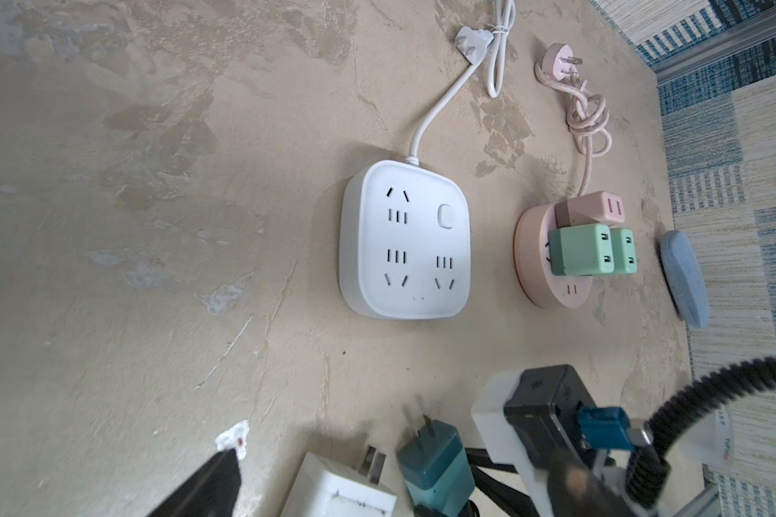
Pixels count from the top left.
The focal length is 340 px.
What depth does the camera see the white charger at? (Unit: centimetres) 17.4
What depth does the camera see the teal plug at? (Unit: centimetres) 21.9
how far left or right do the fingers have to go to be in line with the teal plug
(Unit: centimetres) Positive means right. +2.8
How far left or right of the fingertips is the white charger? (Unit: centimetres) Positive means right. -3.0
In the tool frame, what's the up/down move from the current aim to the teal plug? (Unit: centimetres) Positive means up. -13.2
